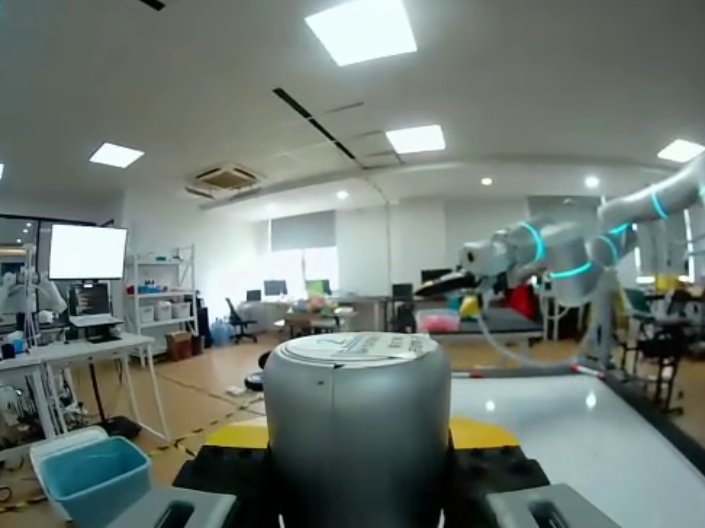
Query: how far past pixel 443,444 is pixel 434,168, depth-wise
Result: 3.86 meters
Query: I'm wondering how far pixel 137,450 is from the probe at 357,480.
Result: 1.52 meters
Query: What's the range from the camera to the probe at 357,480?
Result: 0.06 meters
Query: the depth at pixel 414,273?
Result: 5.07 meters
